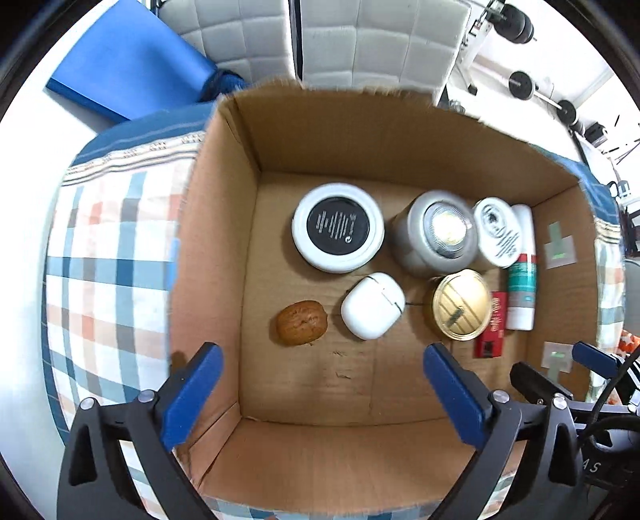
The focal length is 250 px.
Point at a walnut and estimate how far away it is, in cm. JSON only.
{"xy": [300, 322], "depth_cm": 17.3}
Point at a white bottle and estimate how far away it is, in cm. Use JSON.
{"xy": [521, 272], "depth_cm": 18.5}
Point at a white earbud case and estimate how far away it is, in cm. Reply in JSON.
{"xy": [373, 306], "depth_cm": 18.4}
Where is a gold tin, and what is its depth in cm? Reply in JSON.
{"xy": [459, 303], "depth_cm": 18.2}
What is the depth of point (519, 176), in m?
0.16
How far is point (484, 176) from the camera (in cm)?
17.8
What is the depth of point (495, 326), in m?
0.19
